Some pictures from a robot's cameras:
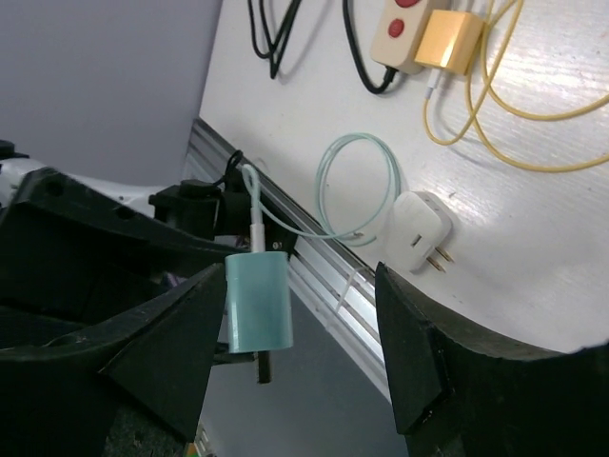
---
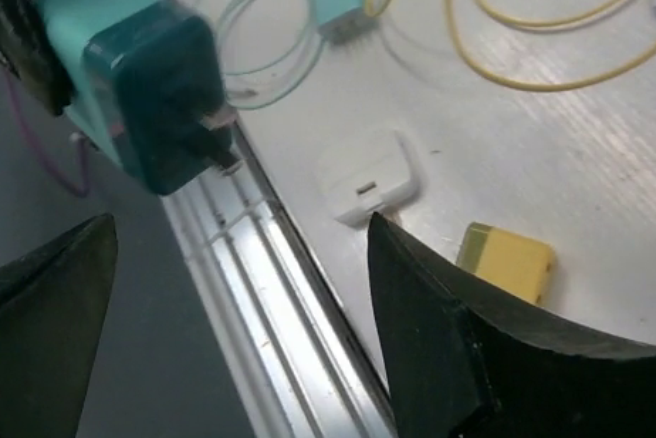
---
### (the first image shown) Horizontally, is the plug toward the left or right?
right

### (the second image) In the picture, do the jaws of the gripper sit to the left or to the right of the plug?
right

